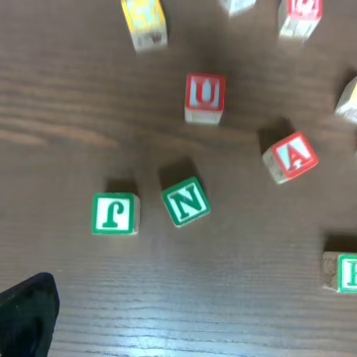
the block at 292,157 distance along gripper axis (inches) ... 6
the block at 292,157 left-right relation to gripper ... right
